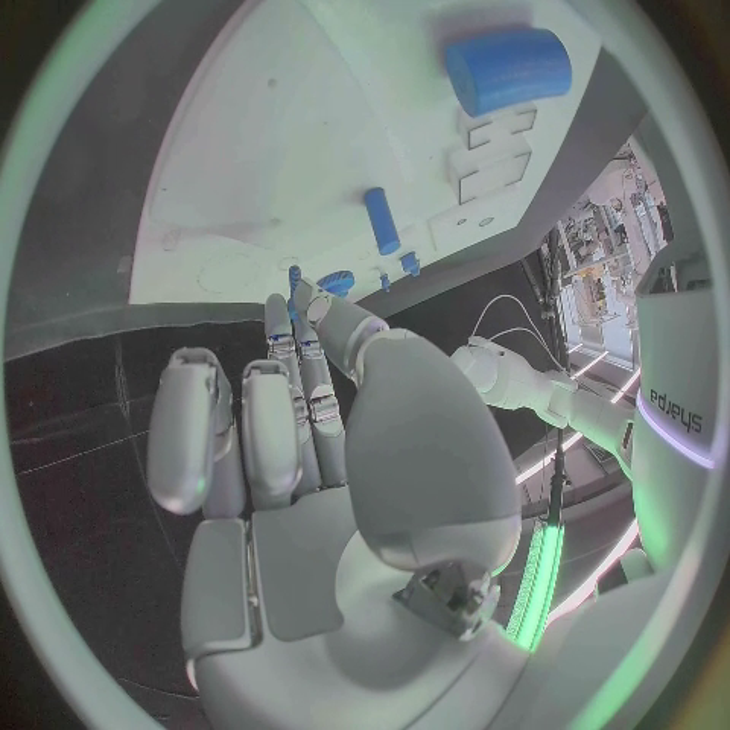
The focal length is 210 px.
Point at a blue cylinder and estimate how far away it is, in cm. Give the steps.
Position in the image: (387, 236)
Edges: (372, 188), (391, 252)
Size in pixels = √((391 - 372)² + (252 - 188)²) = 67 px
True size ≈ 4.3 cm
Distance = focal length × true size / size in pixels = 210 × 4.3 / 67 = 13.5 cm
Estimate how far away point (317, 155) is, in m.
0.099
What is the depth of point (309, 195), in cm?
12.9
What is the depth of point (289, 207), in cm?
13.3
